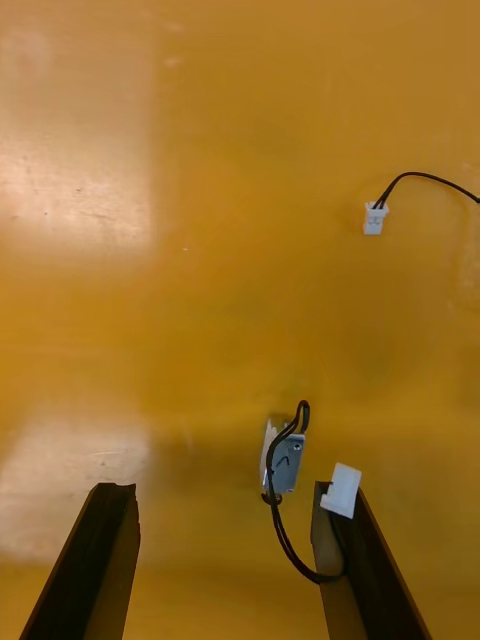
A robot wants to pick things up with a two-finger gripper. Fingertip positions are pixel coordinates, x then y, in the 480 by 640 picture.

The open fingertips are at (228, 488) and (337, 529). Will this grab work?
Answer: Yes

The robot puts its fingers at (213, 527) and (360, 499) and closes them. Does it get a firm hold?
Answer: Yes

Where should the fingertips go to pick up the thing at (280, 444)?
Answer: [[232, 508], [336, 501]]

